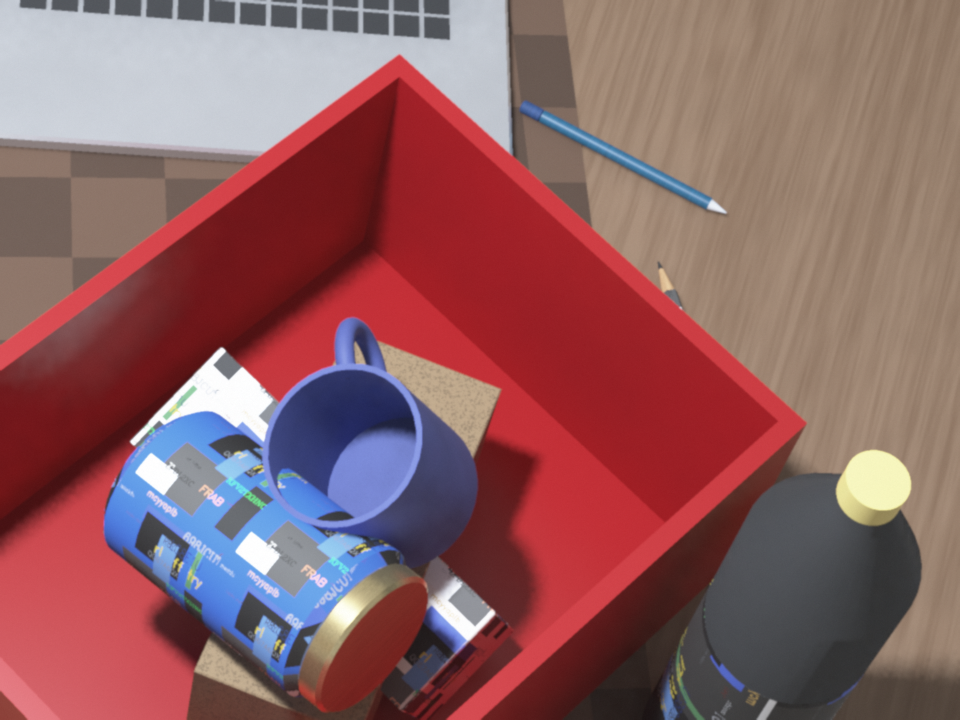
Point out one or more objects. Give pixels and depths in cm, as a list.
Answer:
- jar (263, 562): 129.6 cm
- bottle (799, 600): 125.0 cm

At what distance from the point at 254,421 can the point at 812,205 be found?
424mm

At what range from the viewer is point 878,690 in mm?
1508

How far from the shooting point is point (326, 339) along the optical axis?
5.120ft

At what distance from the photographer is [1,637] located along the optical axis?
56.66 inches

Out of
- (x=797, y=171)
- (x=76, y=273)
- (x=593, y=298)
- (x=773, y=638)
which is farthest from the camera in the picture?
(x=797, y=171)

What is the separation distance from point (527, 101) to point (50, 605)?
1.453 feet

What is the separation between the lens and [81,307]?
135.4 cm

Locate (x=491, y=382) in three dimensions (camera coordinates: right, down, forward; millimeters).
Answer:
(7, 13, 1563)

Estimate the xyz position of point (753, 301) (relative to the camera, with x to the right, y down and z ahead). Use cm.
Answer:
(16.5, -3.5, 162.4)

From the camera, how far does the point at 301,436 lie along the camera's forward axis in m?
1.357

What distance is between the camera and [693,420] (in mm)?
1445

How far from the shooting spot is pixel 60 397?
141.4 cm

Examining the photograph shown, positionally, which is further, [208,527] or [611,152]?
[611,152]

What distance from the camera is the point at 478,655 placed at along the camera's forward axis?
56.26 inches

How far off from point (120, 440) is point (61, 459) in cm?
4.2

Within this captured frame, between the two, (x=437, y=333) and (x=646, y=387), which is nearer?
(x=646, y=387)

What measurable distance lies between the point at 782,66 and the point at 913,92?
86 mm
